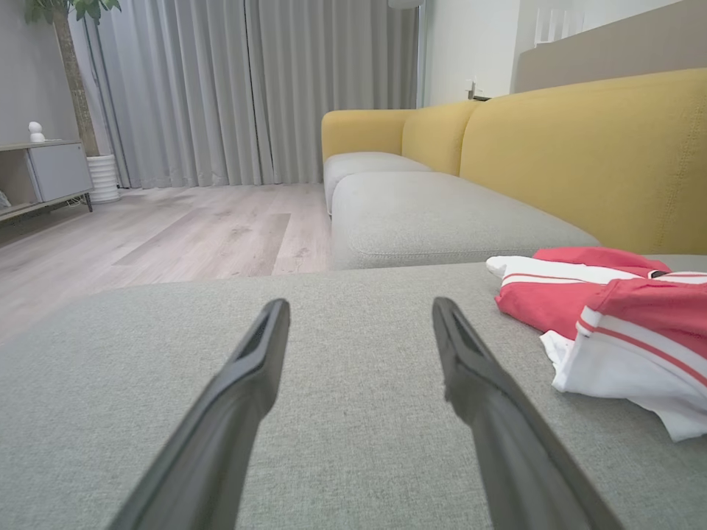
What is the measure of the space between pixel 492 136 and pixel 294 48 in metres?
2.730

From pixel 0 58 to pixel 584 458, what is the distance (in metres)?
3.502

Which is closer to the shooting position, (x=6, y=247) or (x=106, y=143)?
(x=6, y=247)

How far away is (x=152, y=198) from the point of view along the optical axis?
310.7 cm

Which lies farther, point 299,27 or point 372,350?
point 299,27

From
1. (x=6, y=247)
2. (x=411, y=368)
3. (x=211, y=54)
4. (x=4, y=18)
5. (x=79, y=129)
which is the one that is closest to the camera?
(x=411, y=368)

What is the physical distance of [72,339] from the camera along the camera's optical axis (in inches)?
13.77

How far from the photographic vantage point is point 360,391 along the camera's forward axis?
0.260 meters

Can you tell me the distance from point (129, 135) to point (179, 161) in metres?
0.493

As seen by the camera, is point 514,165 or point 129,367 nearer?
point 129,367

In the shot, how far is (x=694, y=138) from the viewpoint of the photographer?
639 millimetres

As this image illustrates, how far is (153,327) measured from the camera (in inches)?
14.22

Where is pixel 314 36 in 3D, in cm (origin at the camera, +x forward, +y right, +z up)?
(338.3, -35.6, 212.0)

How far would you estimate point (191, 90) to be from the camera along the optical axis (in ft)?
11.231

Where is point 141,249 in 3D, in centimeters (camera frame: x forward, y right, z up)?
(181.3, -106.5, 7.6)

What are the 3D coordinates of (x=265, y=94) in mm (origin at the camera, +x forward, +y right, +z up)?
(3501, -840, 1633)

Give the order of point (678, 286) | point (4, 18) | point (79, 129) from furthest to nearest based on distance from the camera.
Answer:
point (79, 129) → point (4, 18) → point (678, 286)

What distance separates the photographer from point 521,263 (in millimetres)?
373

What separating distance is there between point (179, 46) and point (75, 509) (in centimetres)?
403.1

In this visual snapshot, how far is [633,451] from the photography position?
8.20 inches

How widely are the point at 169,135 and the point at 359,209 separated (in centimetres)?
332.6

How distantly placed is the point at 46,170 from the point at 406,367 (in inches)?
110.74

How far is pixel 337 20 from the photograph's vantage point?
336.0 centimetres
